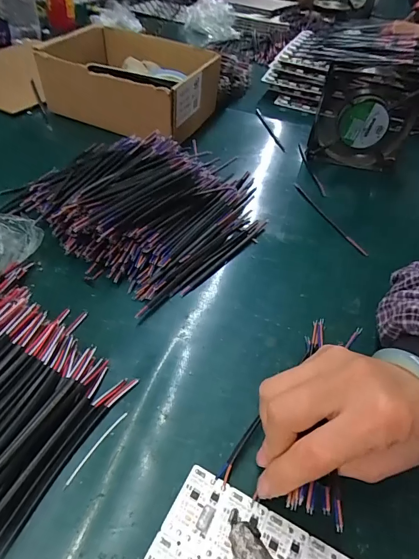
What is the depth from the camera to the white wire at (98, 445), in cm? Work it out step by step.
Edges: (126, 412), (63, 487)
Real span across the view ~ 6.3 cm
Span in pixels = sqrt((126 - 63)**2 + (487 - 412)**2) = 98 px
Focal length ~ 360 px
Depth = focal length * real span / span in pixels = 360 * 6.3 / 98 = 23.1 cm
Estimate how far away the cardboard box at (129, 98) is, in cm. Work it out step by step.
Edges: (35, 63), (216, 99)
Real span across the view ~ 28.1 cm
Span in pixels = sqrt((216 - 35)**2 + (99 - 63)**2) = 185 px
Depth = focal length * real span / span in pixels = 360 * 28.1 / 185 = 54.7 cm
